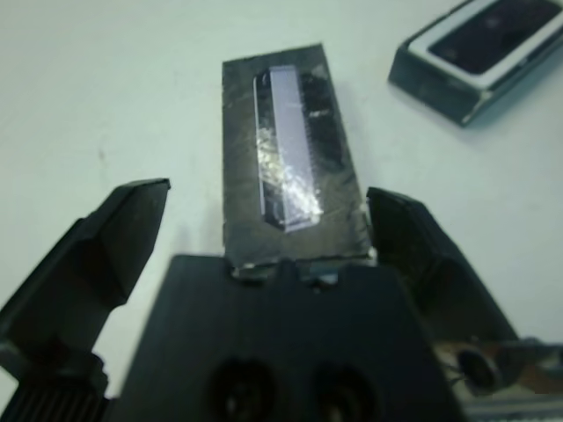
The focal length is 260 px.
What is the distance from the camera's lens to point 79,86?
0.633 ft

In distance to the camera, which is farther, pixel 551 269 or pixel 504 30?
pixel 504 30

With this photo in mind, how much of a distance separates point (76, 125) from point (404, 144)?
8.03 inches

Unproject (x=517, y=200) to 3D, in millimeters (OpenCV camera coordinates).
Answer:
(107, -5, 108)

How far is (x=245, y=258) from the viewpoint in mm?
87

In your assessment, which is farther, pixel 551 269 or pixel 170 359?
pixel 551 269

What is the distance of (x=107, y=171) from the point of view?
6.04 inches

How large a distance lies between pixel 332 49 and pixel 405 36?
45 mm

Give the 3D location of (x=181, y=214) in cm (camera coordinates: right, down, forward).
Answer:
(-4.3, 0.1, 13.3)

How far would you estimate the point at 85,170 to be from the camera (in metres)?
0.16

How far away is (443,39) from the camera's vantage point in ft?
0.42

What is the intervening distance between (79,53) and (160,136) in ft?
0.45

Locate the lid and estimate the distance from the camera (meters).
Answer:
(290,176), 0.099 meters

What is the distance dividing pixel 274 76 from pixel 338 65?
2.31 inches

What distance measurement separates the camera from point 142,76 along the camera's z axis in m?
0.18

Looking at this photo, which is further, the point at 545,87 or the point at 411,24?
the point at 411,24

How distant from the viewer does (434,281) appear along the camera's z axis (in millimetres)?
68

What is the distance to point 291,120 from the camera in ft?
0.36
